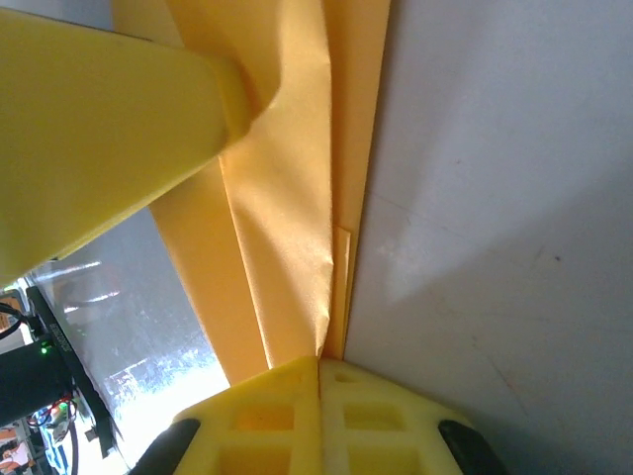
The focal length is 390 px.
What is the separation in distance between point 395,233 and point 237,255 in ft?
0.16

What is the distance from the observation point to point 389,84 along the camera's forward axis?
6.3 centimetres

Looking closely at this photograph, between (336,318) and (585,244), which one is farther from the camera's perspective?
(336,318)

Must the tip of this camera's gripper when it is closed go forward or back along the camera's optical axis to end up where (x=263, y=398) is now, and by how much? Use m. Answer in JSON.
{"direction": "back", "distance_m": 0.022}

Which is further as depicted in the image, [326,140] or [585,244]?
[326,140]

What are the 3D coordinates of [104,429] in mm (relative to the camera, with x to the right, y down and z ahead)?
(-177, 162, 324)

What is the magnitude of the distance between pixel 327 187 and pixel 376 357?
3.7cm

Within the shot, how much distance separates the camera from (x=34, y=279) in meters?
0.42

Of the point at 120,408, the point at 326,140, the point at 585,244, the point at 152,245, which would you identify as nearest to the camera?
the point at 585,244

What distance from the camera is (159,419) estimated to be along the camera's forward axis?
8.32 inches

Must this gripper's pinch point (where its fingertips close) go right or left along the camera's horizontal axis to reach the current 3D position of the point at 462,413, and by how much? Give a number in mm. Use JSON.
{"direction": "right", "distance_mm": 25}

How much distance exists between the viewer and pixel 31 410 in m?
0.34

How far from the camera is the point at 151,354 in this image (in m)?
0.19

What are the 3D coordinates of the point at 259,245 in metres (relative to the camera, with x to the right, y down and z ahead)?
(-0.013, 0.002, 0.090)

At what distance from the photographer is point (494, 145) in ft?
0.18

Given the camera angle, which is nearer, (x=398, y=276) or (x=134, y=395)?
(x=398, y=276)

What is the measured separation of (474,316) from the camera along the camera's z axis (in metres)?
0.06

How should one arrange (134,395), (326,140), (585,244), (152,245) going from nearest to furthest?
(585,244) < (326,140) < (152,245) < (134,395)

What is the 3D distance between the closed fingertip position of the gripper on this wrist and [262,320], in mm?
20

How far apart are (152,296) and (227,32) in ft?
0.40

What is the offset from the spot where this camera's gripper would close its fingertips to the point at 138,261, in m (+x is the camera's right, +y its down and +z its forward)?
(-0.078, -0.023, 0.075)

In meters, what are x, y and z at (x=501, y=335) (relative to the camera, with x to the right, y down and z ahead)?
(0.029, 0.015, 0.060)

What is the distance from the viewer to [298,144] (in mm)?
75

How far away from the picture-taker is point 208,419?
6.4 cm

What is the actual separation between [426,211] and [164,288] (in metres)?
0.12

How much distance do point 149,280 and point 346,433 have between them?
130 millimetres

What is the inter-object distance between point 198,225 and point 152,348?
0.340 ft
